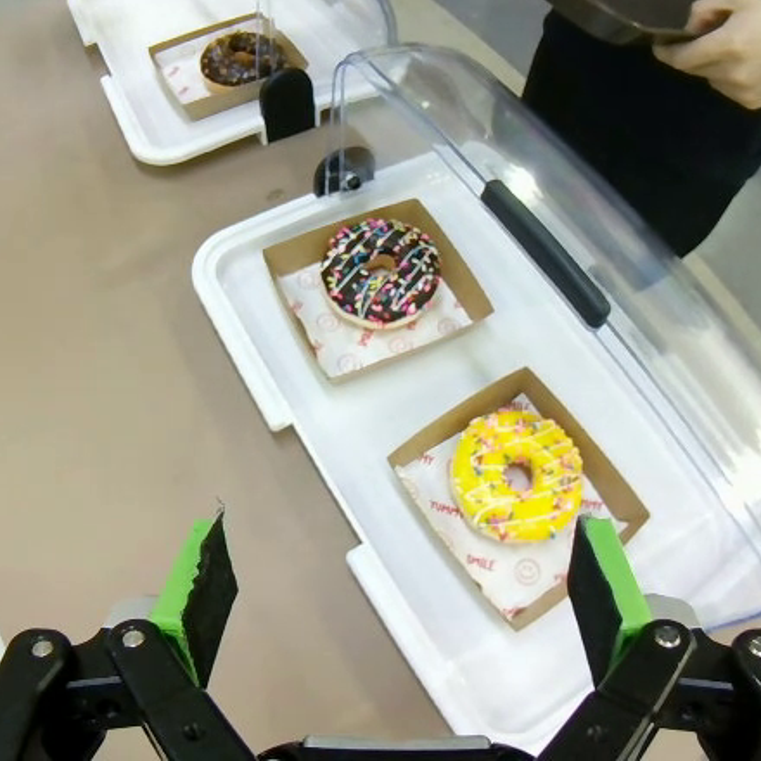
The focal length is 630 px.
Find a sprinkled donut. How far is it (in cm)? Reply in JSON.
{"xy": [381, 267], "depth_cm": 48.0}
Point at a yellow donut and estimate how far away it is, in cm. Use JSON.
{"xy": [504, 440], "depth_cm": 41.9}
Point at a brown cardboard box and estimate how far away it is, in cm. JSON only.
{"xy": [616, 492], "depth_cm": 41.7}
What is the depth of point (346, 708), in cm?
36.3
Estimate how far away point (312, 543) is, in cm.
41.4
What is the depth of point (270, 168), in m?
0.573
